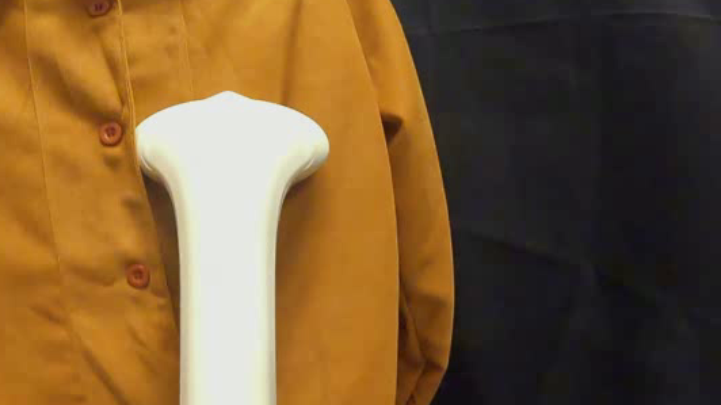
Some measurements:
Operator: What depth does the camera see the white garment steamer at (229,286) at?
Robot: 0.125 m
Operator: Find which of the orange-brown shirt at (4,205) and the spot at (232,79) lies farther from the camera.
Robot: the spot at (232,79)
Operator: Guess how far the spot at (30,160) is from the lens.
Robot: 0.210 m
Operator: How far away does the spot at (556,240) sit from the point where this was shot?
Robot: 0.617 m
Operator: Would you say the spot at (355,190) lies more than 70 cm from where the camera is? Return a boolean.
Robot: false
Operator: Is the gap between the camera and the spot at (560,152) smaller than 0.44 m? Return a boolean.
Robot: false
